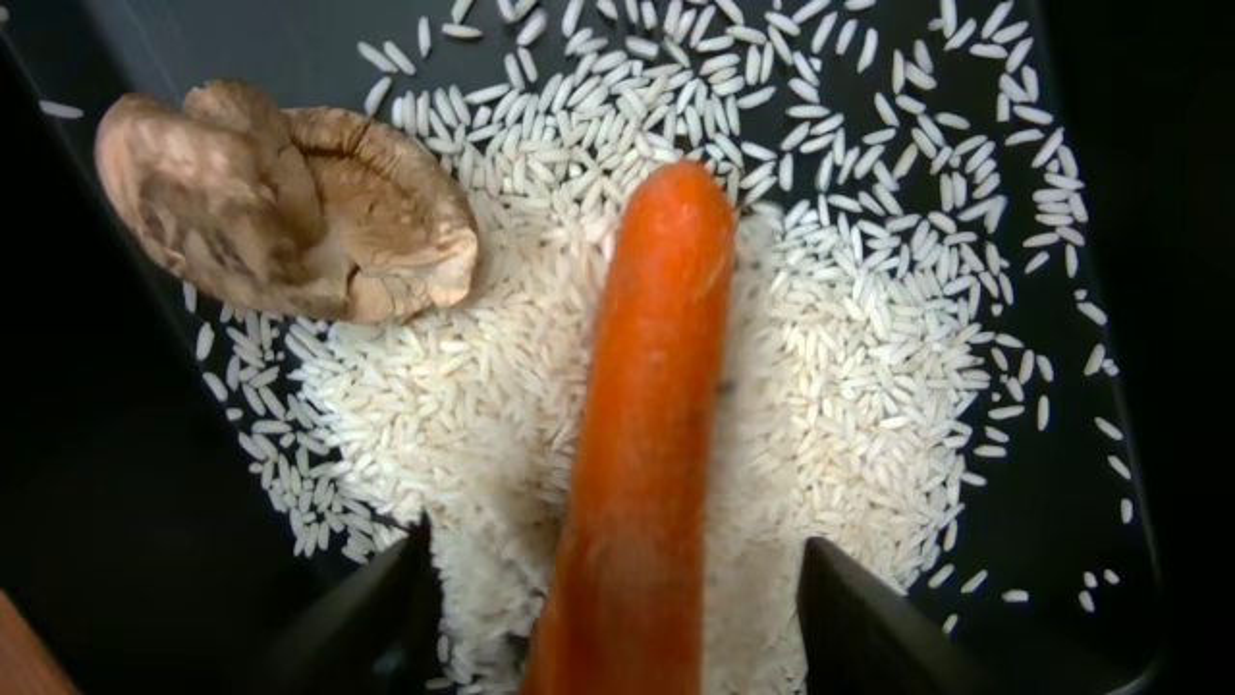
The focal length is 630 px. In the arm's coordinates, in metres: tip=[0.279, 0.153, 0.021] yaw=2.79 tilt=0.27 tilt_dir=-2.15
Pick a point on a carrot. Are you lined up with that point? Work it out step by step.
Carrot: pixel (620, 628)
Going straight down, the gripper lands at: (611, 560)
Error right in the image ≈ 0.002 m
Error up in the image ≈ -0.010 m
Image right, in the arm's axes = (cos(yaw), sin(yaw)) = (cos(2.79), sin(2.79)) = (-0.939, 0.344)
Image up, in the arm's axes = (-sin(yaw), cos(yaw)) = (-0.344, -0.939)
Move = error right × image right + error up × image up = 0.002 × (-0.939, 0.344) + (-0.010) × (-0.344, -0.939) = (0.002, 0.010) m
Goal = tip + move = (0.279, 0.153) + (0.002, 0.010) = (0.281, 0.163) m
Distance to move = √(0.002² + 0.010²) = 0.010 m
Lined up (within 0.02 m)? 0.010 < 0.02, so yes
